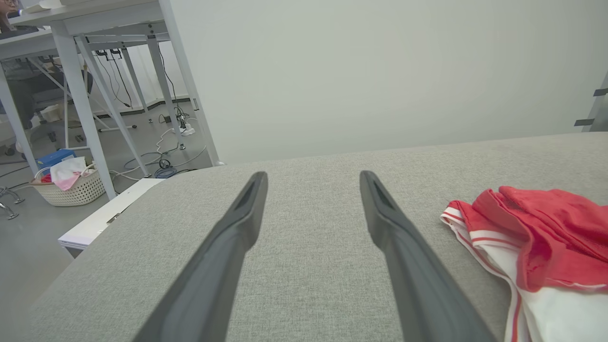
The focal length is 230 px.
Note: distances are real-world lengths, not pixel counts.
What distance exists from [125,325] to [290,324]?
0.165 m

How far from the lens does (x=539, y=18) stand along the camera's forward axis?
54.0 centimetres

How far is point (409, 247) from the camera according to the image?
2.72 inches

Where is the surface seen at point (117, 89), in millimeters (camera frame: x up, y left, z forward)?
(787, 1995, 2415)

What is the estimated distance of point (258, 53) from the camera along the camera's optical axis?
23.98 inches

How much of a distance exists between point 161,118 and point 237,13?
2.310m

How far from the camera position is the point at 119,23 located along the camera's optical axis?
0.722 metres

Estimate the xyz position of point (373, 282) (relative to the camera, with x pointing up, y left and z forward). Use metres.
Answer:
(-0.117, -0.068, 0.224)

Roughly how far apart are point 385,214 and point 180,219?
0.352 m

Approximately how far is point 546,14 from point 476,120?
0.975ft

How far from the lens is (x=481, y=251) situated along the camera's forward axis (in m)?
0.224

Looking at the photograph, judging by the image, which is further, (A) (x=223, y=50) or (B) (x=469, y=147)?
(A) (x=223, y=50)

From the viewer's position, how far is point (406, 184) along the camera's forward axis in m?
0.347

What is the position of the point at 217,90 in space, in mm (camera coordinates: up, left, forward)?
(209, 248, 663)

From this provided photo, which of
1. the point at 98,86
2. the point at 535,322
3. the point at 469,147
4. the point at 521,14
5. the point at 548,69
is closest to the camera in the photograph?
the point at 535,322

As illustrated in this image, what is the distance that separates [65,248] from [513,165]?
3.701ft

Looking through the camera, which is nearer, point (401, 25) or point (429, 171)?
point (429, 171)

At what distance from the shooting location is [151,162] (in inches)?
57.14

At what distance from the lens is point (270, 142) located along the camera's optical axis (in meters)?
0.741

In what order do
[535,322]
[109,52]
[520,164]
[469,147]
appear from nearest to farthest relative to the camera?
[535,322], [520,164], [469,147], [109,52]

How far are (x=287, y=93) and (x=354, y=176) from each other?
377 millimetres

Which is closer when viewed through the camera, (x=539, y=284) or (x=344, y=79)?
(x=539, y=284)

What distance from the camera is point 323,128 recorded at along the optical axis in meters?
0.708
